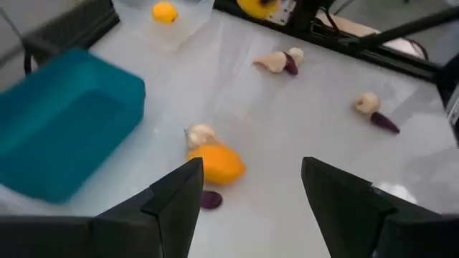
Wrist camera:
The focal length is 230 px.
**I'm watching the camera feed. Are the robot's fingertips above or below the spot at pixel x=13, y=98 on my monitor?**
below

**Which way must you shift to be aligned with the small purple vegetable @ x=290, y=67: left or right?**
right

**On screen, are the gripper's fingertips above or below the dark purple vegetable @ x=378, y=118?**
below

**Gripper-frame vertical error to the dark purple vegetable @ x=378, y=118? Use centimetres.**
6.9 cm down

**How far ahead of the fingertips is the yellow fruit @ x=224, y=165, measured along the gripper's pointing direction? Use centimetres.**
16.4 cm

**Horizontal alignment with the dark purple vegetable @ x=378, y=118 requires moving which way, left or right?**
right

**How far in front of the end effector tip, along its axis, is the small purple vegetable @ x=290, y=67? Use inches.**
15.5 in

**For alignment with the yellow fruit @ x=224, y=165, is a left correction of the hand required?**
yep

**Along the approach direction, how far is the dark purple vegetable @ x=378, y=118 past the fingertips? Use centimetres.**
31.6 cm

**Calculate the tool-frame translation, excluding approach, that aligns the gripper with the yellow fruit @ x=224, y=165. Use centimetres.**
2.0 cm left, then 8.4 cm down

